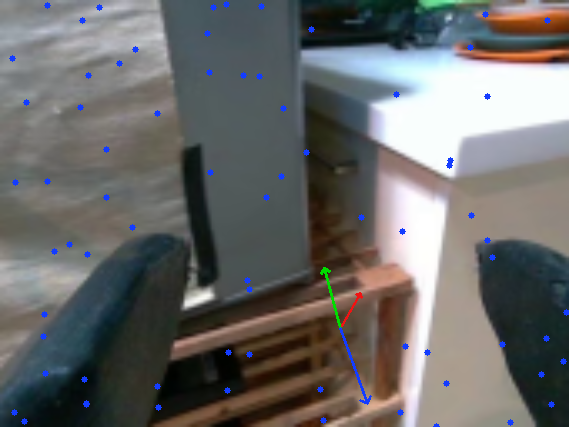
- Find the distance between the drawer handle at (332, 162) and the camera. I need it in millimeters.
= 553
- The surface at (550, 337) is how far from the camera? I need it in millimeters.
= 73
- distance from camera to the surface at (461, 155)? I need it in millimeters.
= 336
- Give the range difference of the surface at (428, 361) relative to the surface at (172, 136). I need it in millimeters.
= 166
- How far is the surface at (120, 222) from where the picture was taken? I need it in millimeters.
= 324
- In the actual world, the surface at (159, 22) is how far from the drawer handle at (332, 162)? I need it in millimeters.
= 316
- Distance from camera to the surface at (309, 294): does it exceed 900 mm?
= no
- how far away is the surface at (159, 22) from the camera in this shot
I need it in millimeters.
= 277
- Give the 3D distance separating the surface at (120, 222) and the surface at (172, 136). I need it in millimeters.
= 76
